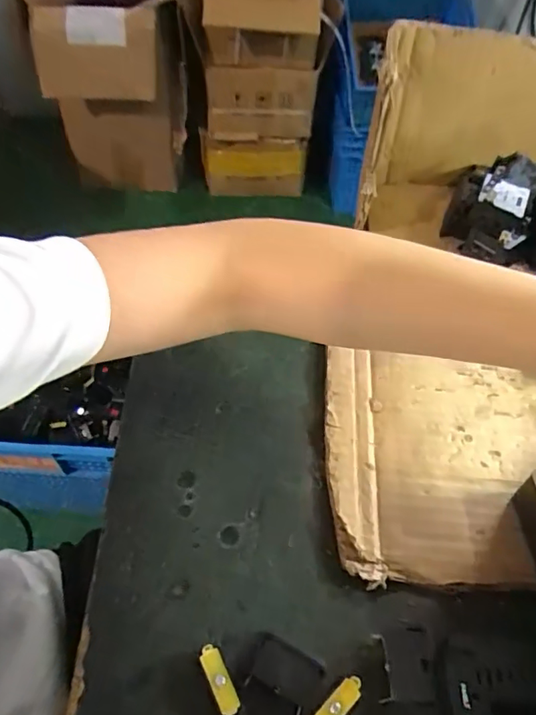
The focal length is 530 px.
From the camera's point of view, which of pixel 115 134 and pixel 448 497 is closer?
pixel 448 497

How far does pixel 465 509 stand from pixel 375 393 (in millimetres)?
93

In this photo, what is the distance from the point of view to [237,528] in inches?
12.25

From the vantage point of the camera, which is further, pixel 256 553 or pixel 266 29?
pixel 266 29

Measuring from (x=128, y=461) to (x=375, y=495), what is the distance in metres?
0.153

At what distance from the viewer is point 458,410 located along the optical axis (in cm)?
36.3

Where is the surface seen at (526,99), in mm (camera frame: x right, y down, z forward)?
(232, -232, 474)

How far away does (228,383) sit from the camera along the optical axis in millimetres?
362

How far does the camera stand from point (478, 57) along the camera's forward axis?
1.436ft

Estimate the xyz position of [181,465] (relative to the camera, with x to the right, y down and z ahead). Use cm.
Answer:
(-5.4, 6.8, 33.1)

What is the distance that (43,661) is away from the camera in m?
0.365

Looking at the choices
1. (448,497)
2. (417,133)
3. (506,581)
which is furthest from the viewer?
(417,133)

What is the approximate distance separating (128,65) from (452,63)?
3.260 feet

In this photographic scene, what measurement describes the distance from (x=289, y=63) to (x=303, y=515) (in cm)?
122.5

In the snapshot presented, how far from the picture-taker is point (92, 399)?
3.320 feet

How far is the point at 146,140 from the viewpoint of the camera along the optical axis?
4.353ft

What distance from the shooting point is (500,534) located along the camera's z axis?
1.030 feet

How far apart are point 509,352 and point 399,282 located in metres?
0.056

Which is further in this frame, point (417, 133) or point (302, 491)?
point (417, 133)

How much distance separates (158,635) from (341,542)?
0.363ft

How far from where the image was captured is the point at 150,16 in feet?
3.623

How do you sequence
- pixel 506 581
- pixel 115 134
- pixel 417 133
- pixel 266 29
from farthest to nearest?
pixel 115 134 > pixel 266 29 > pixel 417 133 > pixel 506 581

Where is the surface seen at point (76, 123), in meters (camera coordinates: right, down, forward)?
(-0.479, -0.585, 1.302)
